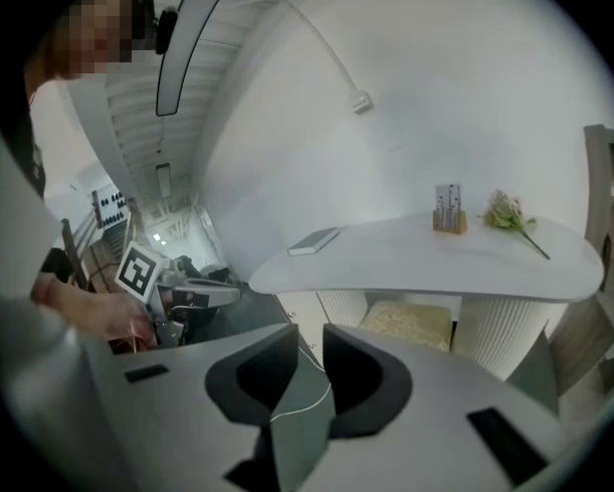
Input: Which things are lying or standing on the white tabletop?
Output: A flat book-like object, a small holder with a wooden-coloured base, and a bunch of flowers.
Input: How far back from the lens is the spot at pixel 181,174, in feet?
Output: 8
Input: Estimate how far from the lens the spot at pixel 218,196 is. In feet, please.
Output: 7
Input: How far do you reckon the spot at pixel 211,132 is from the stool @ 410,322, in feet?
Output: 8
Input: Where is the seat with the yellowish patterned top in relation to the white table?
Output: It is under the white table, tucked into the gap below the tabletop.
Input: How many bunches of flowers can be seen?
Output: One
